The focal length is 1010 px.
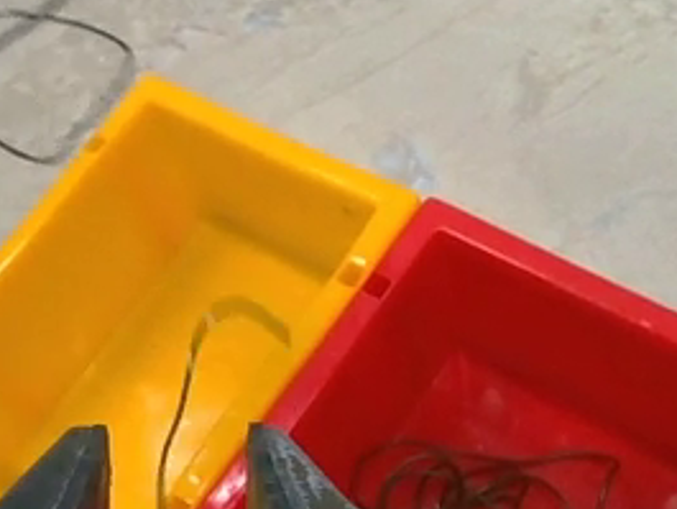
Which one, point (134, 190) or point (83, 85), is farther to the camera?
point (83, 85)

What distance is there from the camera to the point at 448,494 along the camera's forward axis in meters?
0.345

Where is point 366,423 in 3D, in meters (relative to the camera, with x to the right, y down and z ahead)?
(0.009, 0.055, 0.332)

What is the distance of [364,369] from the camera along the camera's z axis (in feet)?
1.023

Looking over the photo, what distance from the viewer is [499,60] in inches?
17.39

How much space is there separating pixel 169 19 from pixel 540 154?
19.4 centimetres

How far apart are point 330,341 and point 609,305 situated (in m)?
0.078

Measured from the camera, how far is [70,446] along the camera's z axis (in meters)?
0.126

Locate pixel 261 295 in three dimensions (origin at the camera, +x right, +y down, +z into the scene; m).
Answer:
(-0.031, 0.016, 0.401)

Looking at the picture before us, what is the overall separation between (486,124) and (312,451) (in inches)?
7.00

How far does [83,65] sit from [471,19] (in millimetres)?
185

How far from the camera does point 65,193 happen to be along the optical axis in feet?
1.143

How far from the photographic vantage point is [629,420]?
32.9 centimetres

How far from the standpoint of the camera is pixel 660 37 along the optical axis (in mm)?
432

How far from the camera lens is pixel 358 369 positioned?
1.012ft

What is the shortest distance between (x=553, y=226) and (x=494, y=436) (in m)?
0.089

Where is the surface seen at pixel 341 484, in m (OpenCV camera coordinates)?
(0.000, 0.077, 0.334)

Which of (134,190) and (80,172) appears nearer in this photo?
(80,172)

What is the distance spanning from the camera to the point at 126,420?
0.384 m

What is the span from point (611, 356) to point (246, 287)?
0.500ft

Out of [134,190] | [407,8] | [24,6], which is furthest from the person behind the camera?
[24,6]

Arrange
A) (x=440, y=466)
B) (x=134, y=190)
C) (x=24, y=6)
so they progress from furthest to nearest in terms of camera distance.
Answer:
(x=24, y=6), (x=134, y=190), (x=440, y=466)
